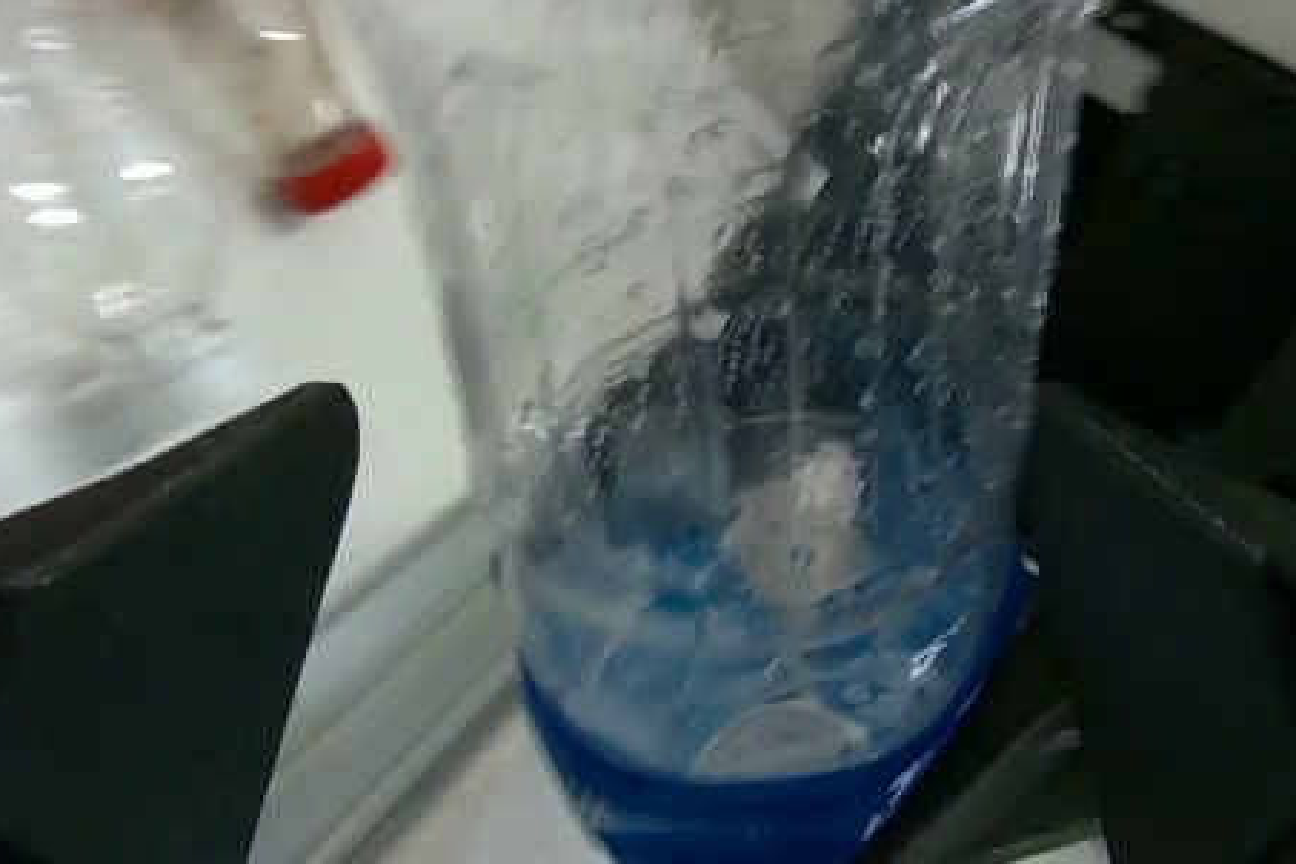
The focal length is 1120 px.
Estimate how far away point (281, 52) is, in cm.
37.6
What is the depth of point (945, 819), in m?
0.139
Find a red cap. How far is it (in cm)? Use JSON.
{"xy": [333, 170], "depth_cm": 38.8}
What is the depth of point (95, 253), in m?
0.339
